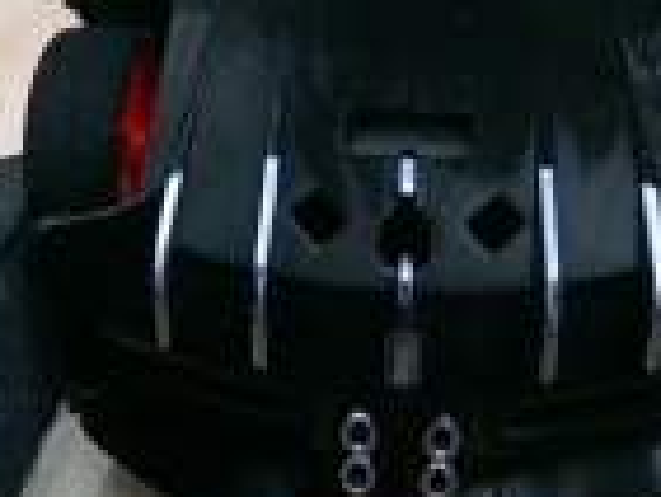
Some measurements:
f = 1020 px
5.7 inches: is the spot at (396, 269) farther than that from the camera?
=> no
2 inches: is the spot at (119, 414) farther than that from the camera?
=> yes
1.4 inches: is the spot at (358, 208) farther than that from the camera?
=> yes
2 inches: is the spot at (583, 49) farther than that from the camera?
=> yes
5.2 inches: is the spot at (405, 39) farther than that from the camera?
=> no
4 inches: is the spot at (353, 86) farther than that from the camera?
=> no
